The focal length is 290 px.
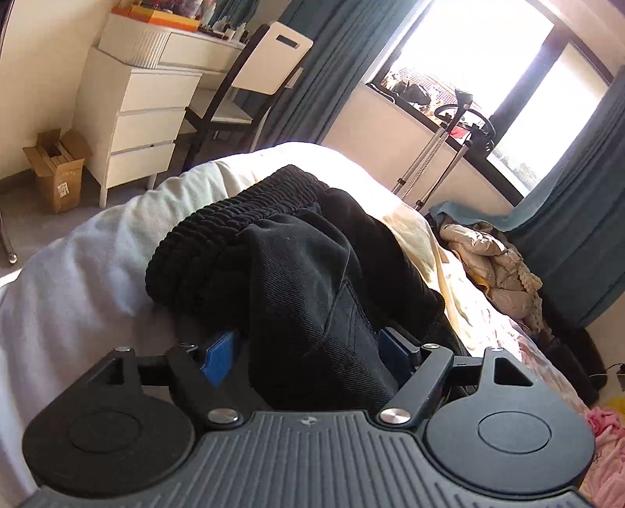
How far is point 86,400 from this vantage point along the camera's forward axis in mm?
54

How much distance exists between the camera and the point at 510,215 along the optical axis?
1440mm

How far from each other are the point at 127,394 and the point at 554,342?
1.655m

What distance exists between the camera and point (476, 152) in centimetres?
154.2

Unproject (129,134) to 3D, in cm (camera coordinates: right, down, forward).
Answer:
(-64.7, -46.2, 84.0)

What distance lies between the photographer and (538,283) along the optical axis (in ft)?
3.824

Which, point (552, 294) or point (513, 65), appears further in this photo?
point (552, 294)

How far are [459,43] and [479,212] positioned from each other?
1151 mm

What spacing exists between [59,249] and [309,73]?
1.815 metres

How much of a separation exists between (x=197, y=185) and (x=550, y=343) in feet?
5.375

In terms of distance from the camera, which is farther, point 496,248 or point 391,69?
point 391,69

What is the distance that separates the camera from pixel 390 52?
1.472m

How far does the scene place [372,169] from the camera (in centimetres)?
173.9

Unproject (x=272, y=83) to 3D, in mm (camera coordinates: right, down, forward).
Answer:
(-172, -834, 1183)

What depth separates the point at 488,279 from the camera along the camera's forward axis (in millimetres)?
1205

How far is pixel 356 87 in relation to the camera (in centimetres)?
158.2

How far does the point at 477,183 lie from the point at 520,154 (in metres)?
0.416

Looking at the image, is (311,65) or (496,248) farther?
(311,65)

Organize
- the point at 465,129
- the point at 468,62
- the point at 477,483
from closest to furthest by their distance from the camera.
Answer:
the point at 477,483 < the point at 465,129 < the point at 468,62

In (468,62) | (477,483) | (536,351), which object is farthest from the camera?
(468,62)

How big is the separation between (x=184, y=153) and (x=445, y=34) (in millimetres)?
1834

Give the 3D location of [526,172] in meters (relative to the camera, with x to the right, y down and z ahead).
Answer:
(1.423, -0.583, 1.456)

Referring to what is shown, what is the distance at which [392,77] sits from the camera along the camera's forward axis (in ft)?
5.339
